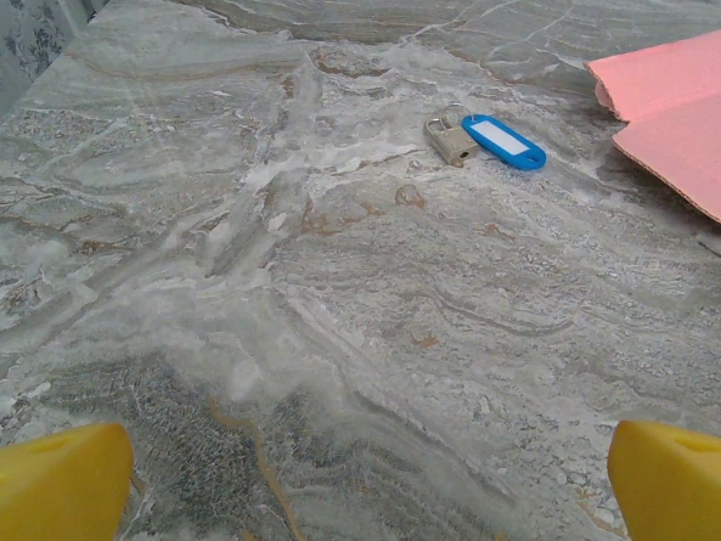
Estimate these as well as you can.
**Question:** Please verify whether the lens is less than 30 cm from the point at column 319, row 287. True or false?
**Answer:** True

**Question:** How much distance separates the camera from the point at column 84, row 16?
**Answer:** Maybe 40.5 cm.

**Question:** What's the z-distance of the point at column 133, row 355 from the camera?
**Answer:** It's roughly 17.6 cm from the lens.

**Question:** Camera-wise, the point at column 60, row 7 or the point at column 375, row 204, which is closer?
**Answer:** The point at column 375, row 204 is closest.

